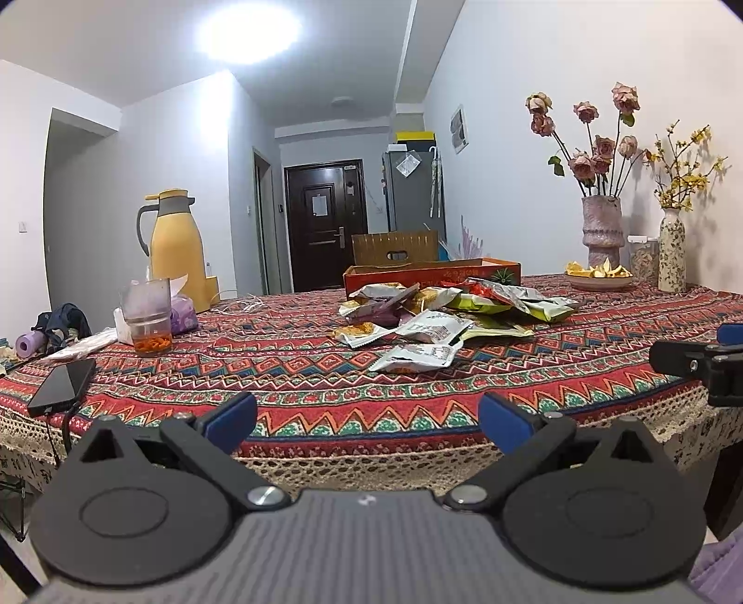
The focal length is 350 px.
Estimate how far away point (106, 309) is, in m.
2.924
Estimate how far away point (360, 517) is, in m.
0.053
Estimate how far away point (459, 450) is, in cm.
20.2
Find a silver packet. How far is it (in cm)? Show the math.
Position in the image: (418, 359)
Endpoints: (376, 360), (455, 356)
Span in the image = sqrt((455 - 376)**2 + (360 - 356)**2) = 79 px
Real span ~ 7.7 cm
Depth = focal length * real span / span in the image = 350 * 7.7 / 79 = 34.1 cm
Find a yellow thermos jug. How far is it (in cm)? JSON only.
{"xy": [174, 249], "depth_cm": 70.9}
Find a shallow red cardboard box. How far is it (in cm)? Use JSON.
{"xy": [432, 275], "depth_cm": 60.6}
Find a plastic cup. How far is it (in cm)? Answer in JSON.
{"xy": [149, 316], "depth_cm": 42.5}
